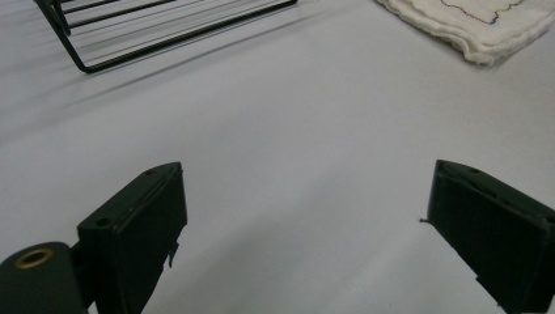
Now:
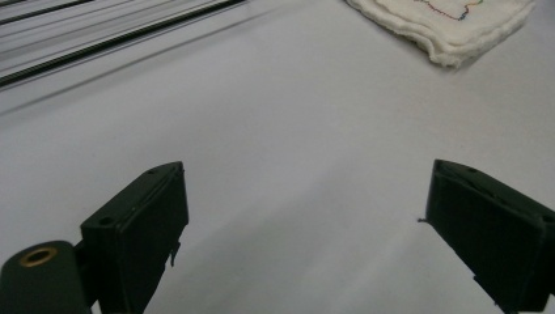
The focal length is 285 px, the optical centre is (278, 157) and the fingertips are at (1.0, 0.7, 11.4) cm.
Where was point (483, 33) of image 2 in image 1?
[514, 35]
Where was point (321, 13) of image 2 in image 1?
[362, 17]
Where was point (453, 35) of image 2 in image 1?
[486, 37]
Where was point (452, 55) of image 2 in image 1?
[486, 54]
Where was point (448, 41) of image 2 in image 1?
[482, 41]
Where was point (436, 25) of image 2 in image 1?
[470, 28]
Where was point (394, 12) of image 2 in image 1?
[431, 16]
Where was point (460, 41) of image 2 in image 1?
[493, 41]
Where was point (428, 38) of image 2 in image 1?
[463, 39]
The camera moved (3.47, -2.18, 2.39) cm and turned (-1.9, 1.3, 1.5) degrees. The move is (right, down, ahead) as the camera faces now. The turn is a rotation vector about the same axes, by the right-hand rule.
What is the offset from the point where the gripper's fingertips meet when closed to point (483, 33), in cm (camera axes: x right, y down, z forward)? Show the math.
Same point in image 1: (514, 35)
Lens distortion: small
Without the rotation = (514, 35) rotated by (1.9, -1.3, -1.5) degrees = (503, 20)
Parallax in x = 503 - 483 = 20 px
Pixels from centre = 503 - 278 = 225 px
Depth = (focal length * move right - pixels from centre * move ahead) / parallax = (285 * 3.47 - 225 * 2.39) / 20 = (988.95 - 537.75) / 20 = 451.2 / 20 = 22.6 cm
Right of the camera: about 16.5 cm
Down from the camera: about -10.0 cm
Offset = (right, down, depth) - fingertips = (16.5, -10.0, 22.6) - (1.0, 0.7, 11.4) = (15.5, -10.7, 11.2) cm
Between the fingers? no
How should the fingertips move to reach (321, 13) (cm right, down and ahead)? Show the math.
Same point in image 1: (362, 17)
Lens distortion: small
Without the rotation = (362, 17) rotated by (1.9, -1.3, -1.5) degrees = (353, 4)
Parallax in x = 353 - 321 = 32 px
Pixels from centre = 353 - 278 = 75 px
Depth = (focal length * move right - pixels from centre * move ahead) / parallax = (285 * 3.47 - 75 * 2.39) / 32 = (988.95 - 179.25) / 32 = 809.7 / 32 = 25.3 cm
Right of the camera = (x - centre x) * depth / focal length = (321 - 278) * 25.3 / 285 = 3.8 cm
Down from the camera = (y - centre y) * depth / focal length = (13 - 157) * 25.3 / 285 = -12.8 cm
Offset = (right, down, depth) - fingertips = (3.8, -12.8, 25.3) - (1.0, 0.7, 11.4) = (2.8, -13.5, 13.9) cm
Between the fingers? no
